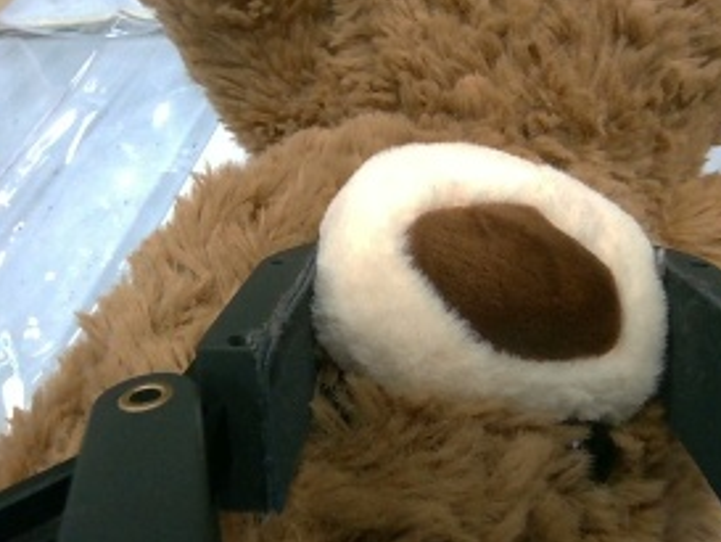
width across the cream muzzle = 6 centimeters.
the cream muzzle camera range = 9 centimeters.
